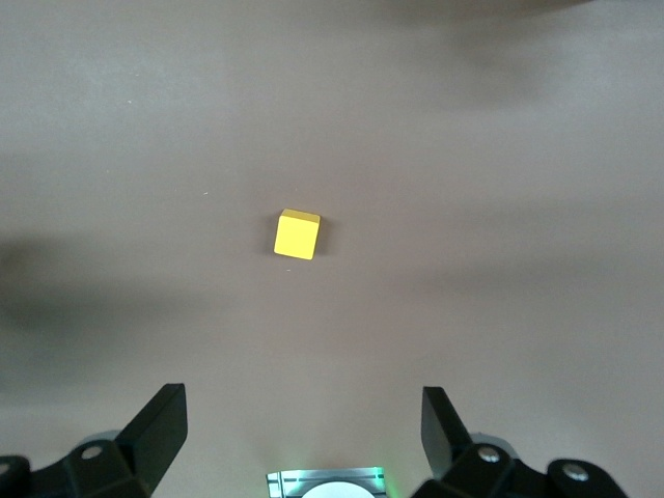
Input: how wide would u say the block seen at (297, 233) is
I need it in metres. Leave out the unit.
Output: 0.051
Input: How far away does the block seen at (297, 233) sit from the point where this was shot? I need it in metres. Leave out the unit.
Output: 0.504
